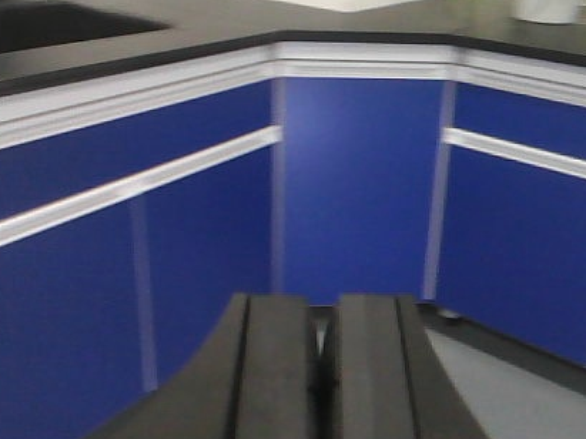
> Point (x=10, y=247) from point (x=439, y=60), distance (m)? No need to be exact. Return JSON.
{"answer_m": 0.9}
> Find the depth of point (x=439, y=60). (in m) No need to be exact. Return JSON.
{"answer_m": 1.5}
> From the camera's point of view, is point (x=163, y=241) more than 0.7 m away? Return JSON.
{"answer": true}
> Identify whichever of point (x=456, y=355) and point (x=10, y=247) lies farther from the camera. Return JSON.
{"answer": "point (x=456, y=355)"}
> Depth comparison between point (x=573, y=254) and point (x=454, y=321): which is farther? Return JSON.
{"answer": "point (x=454, y=321)"}
